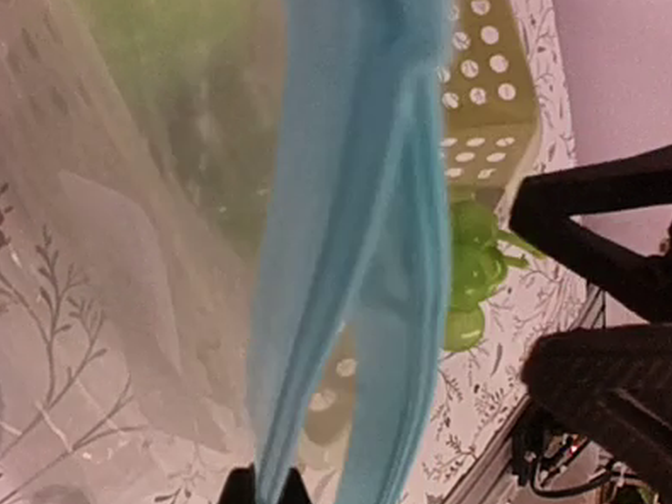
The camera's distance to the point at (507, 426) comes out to 466 millimetres.
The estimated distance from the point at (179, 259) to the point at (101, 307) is 36 millimetres.
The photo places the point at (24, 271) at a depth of 162 millimetres.
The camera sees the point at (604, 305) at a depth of 709 millimetres.
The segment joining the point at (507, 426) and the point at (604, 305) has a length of 327 millimetres.
